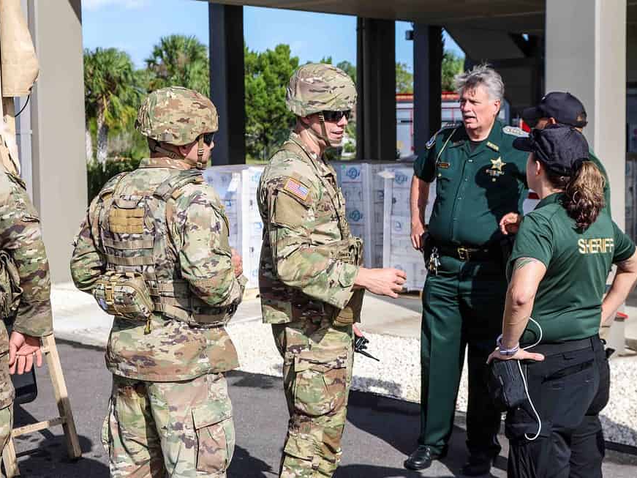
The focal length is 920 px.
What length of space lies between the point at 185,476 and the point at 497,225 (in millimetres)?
2134

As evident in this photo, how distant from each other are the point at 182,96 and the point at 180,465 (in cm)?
133

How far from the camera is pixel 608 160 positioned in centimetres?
692

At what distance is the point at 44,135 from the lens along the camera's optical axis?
1080cm

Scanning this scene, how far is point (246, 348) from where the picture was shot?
25.5 feet

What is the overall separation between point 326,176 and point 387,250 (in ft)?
20.8

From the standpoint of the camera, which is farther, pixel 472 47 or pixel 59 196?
pixel 472 47

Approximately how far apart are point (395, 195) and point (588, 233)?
21.8 ft

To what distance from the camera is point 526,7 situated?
1476cm

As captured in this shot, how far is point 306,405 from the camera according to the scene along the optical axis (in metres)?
3.63

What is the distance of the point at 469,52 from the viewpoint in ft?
62.7

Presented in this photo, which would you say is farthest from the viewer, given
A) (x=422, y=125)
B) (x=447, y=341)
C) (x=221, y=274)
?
(x=422, y=125)

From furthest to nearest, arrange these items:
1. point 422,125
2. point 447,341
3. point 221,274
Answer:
point 422,125, point 447,341, point 221,274

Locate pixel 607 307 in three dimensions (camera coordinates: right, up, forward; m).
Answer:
(1.19, -0.28, 3.81)

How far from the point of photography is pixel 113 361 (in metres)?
3.38

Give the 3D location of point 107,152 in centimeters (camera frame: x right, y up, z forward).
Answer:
(-961, 394, 4192)

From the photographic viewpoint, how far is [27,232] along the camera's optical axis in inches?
135

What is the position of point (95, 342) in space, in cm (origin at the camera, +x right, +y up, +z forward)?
(-197, -92, 812)

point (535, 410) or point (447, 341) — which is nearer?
point (535, 410)

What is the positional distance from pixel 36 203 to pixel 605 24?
687 centimetres

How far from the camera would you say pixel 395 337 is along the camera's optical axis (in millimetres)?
7971

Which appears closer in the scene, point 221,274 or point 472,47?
point 221,274

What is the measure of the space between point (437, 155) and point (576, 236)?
1727 millimetres
